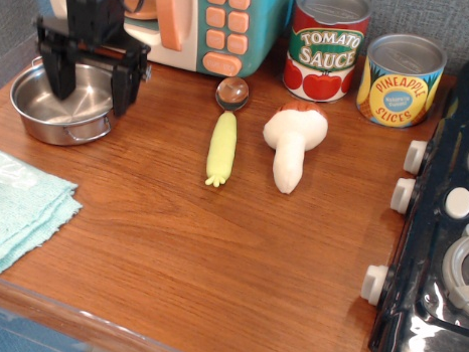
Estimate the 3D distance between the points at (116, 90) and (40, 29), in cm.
8.2
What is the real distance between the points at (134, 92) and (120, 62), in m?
0.04
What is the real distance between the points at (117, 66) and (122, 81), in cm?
1.3
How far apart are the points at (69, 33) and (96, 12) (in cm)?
3.4
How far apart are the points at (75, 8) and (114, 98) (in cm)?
7.7
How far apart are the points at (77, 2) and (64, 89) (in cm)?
9.0
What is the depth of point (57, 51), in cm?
50.8
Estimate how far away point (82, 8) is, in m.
0.47
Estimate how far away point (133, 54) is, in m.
0.50
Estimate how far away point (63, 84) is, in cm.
53.3
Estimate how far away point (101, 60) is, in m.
0.50
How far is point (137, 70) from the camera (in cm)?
49.5
